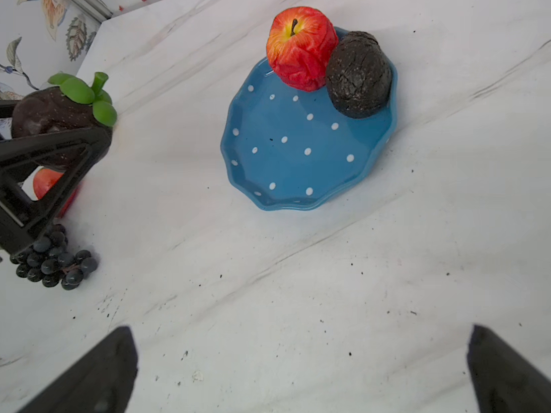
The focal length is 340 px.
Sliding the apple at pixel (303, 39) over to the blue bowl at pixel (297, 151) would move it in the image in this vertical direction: down.
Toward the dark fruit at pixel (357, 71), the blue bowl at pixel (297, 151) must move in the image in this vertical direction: up.
